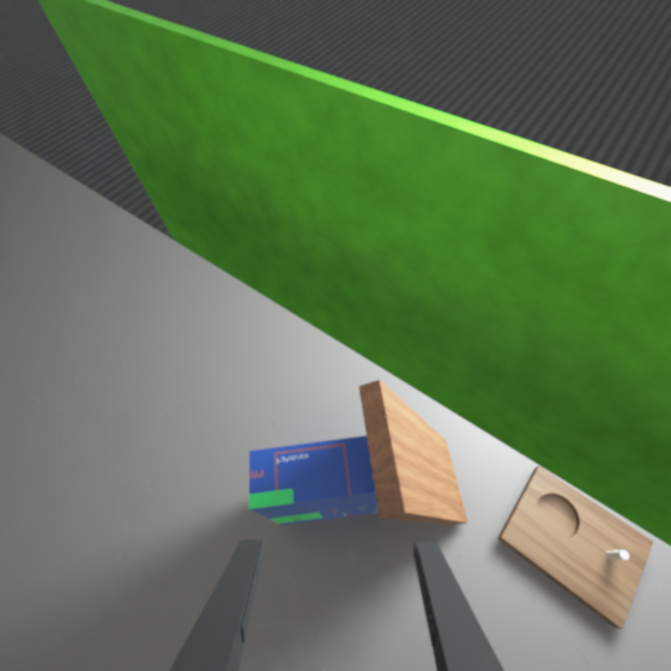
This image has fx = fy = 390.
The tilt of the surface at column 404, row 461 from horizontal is 66 deg.
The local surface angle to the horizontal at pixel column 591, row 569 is 0 deg.
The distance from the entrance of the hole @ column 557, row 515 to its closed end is 0.7 centimetres.
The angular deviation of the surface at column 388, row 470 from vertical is 66 deg.
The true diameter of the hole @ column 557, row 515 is 4.0 centimetres.
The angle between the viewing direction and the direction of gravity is 31 deg.
